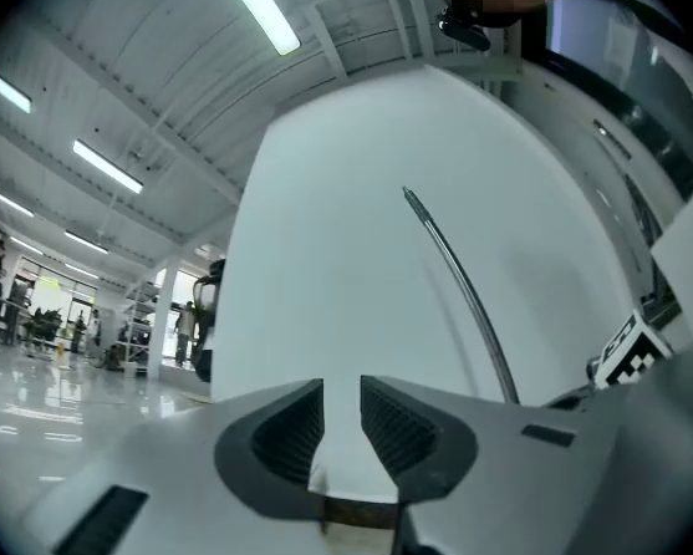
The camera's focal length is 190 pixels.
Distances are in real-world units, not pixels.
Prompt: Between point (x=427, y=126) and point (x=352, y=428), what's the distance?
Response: 112.9 centimeters

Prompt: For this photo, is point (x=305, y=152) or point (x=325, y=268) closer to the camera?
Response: Point (x=325, y=268)

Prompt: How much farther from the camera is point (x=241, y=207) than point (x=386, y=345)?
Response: 51.6 centimeters

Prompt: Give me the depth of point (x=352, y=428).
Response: 36.9 centimeters

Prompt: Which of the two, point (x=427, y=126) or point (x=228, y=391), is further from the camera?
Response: Point (x=427, y=126)

